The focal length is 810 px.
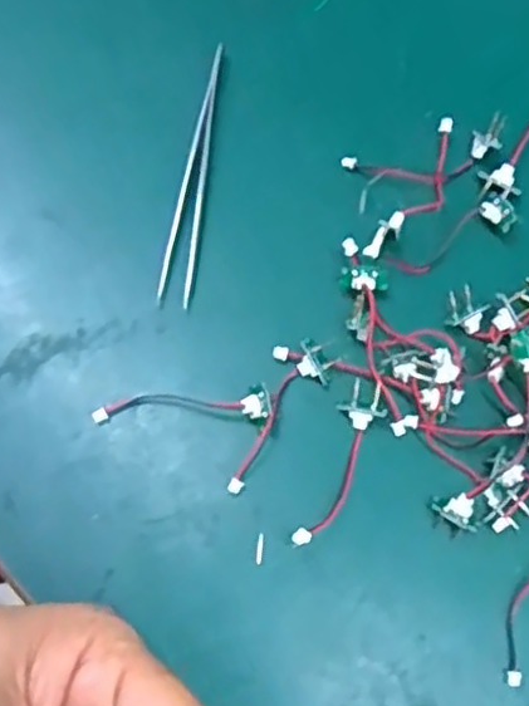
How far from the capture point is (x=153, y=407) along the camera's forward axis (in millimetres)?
280

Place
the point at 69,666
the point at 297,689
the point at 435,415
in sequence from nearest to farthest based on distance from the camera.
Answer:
the point at 69,666, the point at 297,689, the point at 435,415

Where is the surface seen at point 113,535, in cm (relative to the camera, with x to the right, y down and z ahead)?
(-5.1, 6.1, 26.5)

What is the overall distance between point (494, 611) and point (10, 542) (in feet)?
0.53

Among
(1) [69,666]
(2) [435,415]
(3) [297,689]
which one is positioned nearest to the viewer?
(1) [69,666]

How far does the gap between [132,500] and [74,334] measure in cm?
6.5

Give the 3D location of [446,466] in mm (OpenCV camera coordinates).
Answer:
(61, 39, 271)

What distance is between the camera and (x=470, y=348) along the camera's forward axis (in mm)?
284

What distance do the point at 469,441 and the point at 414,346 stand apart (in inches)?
1.49

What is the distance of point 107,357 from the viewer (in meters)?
0.29

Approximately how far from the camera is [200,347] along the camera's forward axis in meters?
0.29

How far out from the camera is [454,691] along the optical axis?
24.7 cm

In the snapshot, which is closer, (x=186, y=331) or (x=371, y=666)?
(x=371, y=666)

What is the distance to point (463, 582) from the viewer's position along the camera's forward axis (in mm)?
257

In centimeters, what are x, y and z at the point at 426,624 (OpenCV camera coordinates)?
(5.3, 8.8, 25.4)

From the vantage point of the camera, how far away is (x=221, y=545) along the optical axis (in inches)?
10.35

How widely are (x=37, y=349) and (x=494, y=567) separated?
17.3 centimetres

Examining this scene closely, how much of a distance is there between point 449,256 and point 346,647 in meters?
0.14

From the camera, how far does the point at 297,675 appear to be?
0.818ft

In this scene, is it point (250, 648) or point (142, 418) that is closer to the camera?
point (250, 648)

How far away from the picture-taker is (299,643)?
0.830ft

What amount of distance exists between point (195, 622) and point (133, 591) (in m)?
0.02

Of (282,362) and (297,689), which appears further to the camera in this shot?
(282,362)
